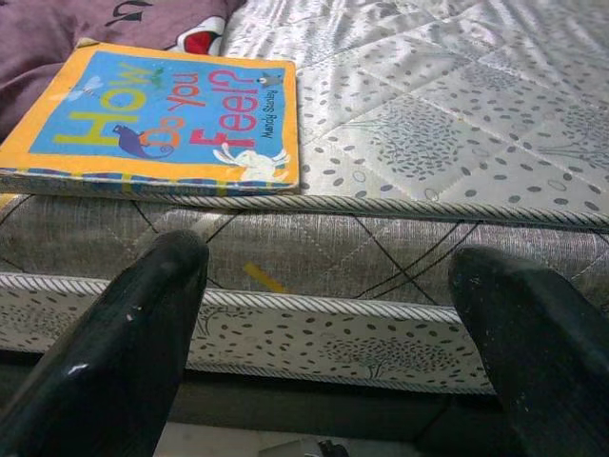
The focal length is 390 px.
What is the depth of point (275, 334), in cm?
29.6
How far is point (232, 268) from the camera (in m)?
0.254
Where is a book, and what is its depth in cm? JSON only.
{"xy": [163, 114], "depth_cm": 28.1}
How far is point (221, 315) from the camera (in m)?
0.282
